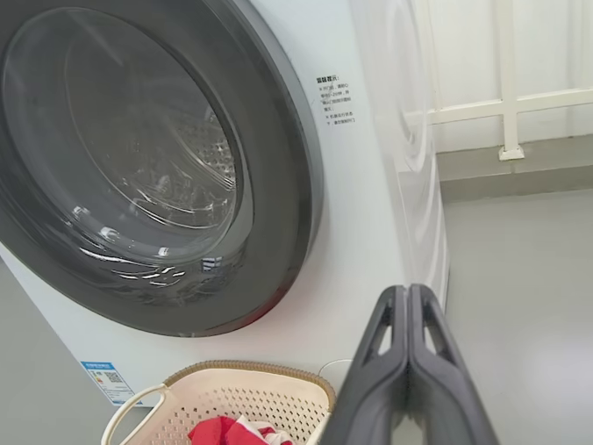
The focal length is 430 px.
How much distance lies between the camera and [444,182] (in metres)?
1.151

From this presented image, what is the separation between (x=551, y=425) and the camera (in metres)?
0.520

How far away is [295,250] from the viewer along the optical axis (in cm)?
46.7

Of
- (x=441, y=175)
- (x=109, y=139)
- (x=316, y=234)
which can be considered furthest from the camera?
(x=441, y=175)

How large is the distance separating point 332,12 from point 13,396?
1022mm

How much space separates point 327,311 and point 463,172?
791mm

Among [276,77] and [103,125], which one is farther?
[103,125]

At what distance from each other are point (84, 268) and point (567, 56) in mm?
1202

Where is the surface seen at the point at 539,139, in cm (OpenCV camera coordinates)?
(74.8, -26.0, 121.7)

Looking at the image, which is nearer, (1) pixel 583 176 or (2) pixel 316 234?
(2) pixel 316 234

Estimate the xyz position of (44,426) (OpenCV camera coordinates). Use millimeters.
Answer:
(-457, 375, 885)

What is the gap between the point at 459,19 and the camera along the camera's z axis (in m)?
1.087

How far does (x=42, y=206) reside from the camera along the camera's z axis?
24.37 inches

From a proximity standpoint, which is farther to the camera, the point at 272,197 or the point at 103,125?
the point at 103,125

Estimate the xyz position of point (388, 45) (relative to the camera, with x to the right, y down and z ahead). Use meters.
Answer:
(0.104, -0.205, 0.484)

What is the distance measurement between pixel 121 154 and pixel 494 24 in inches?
38.21

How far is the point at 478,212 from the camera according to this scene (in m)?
1.089

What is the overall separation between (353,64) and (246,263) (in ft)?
0.816

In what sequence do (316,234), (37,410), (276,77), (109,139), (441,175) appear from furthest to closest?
1. (441,175)
2. (37,410)
3. (109,139)
4. (316,234)
5. (276,77)

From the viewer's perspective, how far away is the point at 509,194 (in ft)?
3.675

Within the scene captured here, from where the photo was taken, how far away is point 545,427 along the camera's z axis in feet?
1.711

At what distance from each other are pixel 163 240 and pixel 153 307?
3.61 inches

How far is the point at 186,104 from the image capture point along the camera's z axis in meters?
0.512
